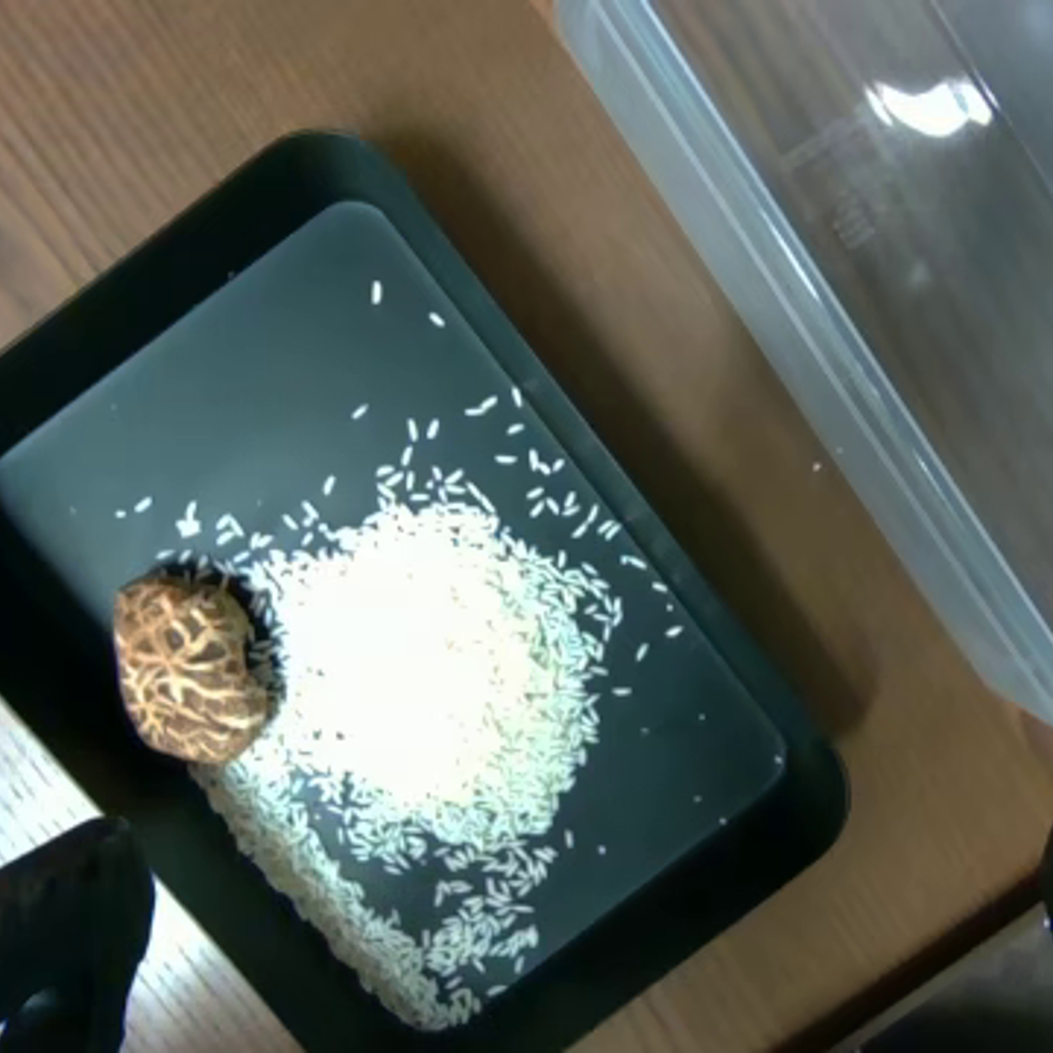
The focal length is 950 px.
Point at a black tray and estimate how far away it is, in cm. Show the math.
Location: (13, 536)
Opposite edges: (85, 292), (625, 998)
Size in pixels = √((625 - 85)² + (998 - 292)²) = 889 px
Actual size ≈ 28.5 cm
Distance = focal length · actual size / size in pixels = 950 · 28.5 / 889 = 30.5 cm
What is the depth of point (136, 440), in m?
0.31
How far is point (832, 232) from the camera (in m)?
0.32
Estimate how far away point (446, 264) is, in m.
0.31
